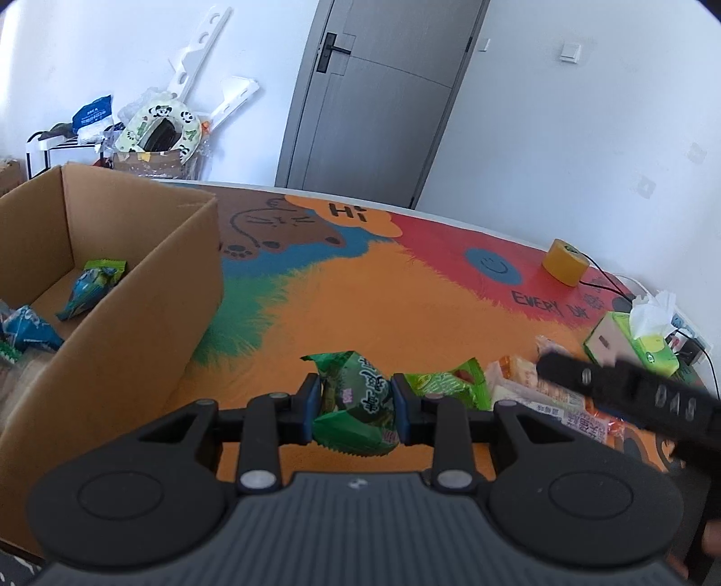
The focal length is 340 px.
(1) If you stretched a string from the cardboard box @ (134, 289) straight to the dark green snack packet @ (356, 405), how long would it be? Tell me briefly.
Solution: Close to 10.0 centimeters.
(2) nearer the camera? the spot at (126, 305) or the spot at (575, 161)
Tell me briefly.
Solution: It's the spot at (126, 305).
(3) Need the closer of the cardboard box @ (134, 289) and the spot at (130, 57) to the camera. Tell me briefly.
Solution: The nearer one is the cardboard box @ (134, 289).
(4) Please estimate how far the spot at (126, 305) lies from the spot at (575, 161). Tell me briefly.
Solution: Somewhere around 119.3 centimeters.
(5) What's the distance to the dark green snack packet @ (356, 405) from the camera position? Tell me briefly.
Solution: Roughly 12.8 centimeters from the viewpoint.
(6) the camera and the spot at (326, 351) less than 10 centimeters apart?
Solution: Nope.
